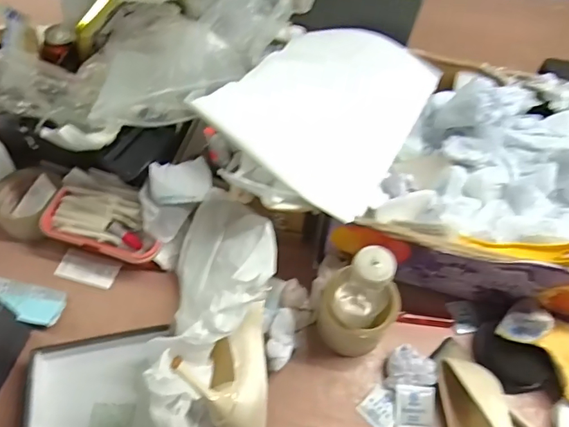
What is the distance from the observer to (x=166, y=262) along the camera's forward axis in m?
0.647

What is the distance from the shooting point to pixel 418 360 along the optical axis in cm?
57.8

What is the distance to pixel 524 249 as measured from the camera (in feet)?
1.841

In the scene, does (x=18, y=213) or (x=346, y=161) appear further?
(x=18, y=213)

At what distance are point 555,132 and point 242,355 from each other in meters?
0.502

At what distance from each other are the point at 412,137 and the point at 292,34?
0.252m

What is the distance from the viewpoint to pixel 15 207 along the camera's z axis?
69.3cm

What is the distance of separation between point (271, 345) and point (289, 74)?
0.382m

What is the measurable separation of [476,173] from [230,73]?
14.32 inches

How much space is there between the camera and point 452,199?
2.084 ft

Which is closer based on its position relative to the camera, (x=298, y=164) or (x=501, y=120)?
(x=298, y=164)

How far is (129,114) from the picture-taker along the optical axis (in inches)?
23.92

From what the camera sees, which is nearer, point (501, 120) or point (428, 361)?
point (428, 361)

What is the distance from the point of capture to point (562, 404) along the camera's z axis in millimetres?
570

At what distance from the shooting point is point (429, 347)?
0.623 m

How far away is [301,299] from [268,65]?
33.9cm

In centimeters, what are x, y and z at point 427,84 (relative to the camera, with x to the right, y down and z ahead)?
(20.8, -18.7, 69.8)

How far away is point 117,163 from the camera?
0.587 metres

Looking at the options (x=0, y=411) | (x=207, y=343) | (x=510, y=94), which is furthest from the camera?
(x=510, y=94)

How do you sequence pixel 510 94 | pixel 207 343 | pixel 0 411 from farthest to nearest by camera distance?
pixel 510 94, pixel 0 411, pixel 207 343

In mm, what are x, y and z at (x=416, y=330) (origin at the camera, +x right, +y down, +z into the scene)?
(173, 153, 628)

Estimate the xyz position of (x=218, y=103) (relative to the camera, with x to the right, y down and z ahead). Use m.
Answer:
(-0.081, -0.137, 0.598)

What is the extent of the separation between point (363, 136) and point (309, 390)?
1.059 feet
